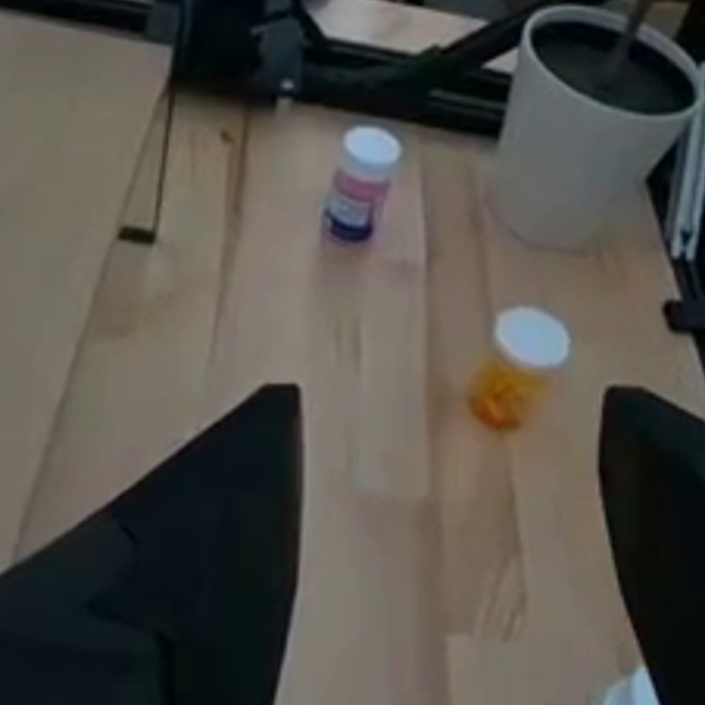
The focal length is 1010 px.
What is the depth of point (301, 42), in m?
0.811
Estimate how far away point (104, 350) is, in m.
0.594
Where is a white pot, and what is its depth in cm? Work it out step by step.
Location: (578, 145)
Endpoints: (505, 113), (670, 149)
Size in pixels = sqrt((670 - 505)^2 + (149 - 113)^2) = 169 px
Physical size: about 11.5 cm
Depth = focal length * physical size / size in pixels = 1010 * 11.5 / 169 = 68.7 cm
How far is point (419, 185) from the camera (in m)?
0.780
